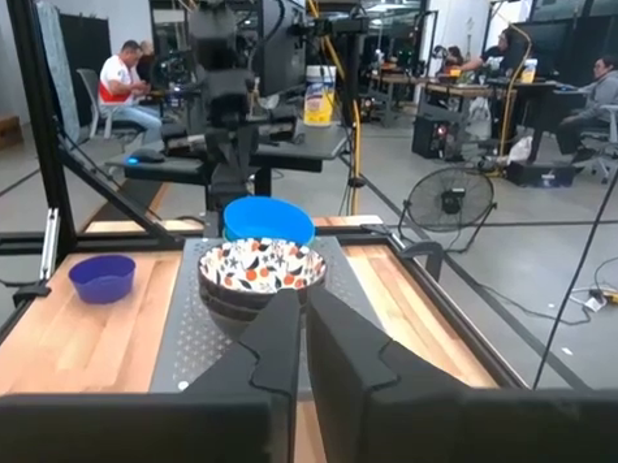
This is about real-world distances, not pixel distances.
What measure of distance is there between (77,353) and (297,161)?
795 millimetres

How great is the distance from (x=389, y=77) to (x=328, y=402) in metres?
6.209

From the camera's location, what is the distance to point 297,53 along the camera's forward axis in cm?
141.4

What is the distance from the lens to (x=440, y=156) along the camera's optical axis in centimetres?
513.4

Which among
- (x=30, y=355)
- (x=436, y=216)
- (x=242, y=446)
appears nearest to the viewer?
(x=242, y=446)

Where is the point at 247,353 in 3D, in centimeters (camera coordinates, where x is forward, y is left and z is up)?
(6.8, 1.0, -2.0)

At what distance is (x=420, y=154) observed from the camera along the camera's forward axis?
528.9 centimetres

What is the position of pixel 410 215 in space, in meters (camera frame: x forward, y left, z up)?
(3.061, -0.703, 0.114)

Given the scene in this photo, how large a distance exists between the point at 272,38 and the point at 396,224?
2307mm

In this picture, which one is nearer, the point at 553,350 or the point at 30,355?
the point at 30,355

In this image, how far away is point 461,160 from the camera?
5.026 metres

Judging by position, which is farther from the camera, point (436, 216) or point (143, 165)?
point (436, 216)

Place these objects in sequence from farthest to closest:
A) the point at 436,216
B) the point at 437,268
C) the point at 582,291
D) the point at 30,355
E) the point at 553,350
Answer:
the point at 436,216 → the point at 582,291 → the point at 553,350 → the point at 437,268 → the point at 30,355

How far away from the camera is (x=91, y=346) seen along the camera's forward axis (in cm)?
61.3

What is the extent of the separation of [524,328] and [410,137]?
434.2cm

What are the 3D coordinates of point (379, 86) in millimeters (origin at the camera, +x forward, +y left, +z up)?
(6299, -1006, 2118)

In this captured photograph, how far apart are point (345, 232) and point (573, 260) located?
8.351 feet

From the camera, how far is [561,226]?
11.539 ft

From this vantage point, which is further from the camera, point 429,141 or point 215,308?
point 429,141

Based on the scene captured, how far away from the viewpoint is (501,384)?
1.995 ft

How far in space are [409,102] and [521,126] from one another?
1972 mm

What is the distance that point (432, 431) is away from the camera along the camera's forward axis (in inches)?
1.75

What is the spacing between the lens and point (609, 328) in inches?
89.67
